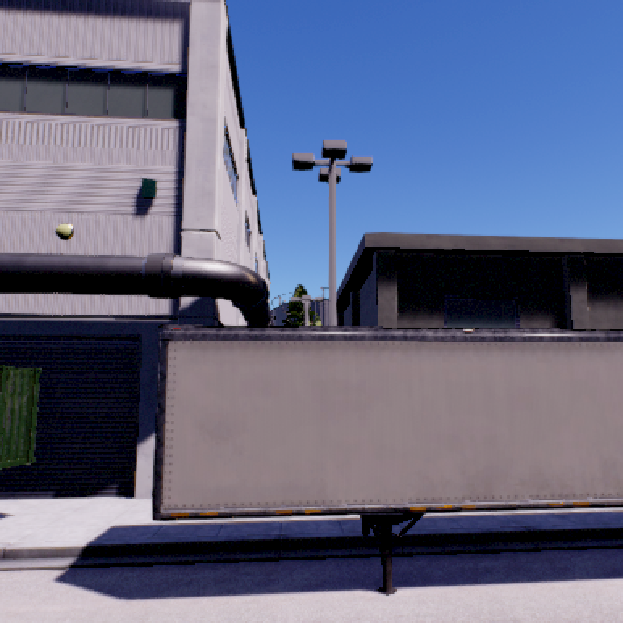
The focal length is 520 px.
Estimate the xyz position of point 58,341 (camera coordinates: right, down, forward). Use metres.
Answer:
(-7.08, 0.88, 15.03)

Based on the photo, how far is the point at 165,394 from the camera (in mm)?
7853

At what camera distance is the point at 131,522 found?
11.4 metres

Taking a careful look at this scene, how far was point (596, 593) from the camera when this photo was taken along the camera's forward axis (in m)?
7.46

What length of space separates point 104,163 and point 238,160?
8.60 metres

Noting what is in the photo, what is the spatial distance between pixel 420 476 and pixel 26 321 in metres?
11.9

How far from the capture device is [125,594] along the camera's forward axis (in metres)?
7.92

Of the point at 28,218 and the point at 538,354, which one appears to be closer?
the point at 538,354

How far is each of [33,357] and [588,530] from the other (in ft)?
47.7

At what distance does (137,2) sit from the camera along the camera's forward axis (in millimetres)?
16434

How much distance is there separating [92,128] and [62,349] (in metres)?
6.50

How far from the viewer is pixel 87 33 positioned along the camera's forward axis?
16.2m

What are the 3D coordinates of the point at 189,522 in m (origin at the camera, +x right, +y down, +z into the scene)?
(-2.63, 4.62, 11.32)

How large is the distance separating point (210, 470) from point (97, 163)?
11284 mm

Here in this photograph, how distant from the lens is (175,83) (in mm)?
16201

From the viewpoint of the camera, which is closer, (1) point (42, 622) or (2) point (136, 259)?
(1) point (42, 622)

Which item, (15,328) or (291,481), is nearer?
(291,481)

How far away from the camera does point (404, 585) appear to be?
800 cm

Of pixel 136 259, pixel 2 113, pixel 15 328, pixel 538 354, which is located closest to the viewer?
pixel 538 354

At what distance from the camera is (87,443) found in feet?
47.7

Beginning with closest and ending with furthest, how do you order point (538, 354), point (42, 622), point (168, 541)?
1. point (42, 622)
2. point (538, 354)
3. point (168, 541)

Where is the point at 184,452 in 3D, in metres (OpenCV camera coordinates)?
(-1.86, 2.11, 7.73)

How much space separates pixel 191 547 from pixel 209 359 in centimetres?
415
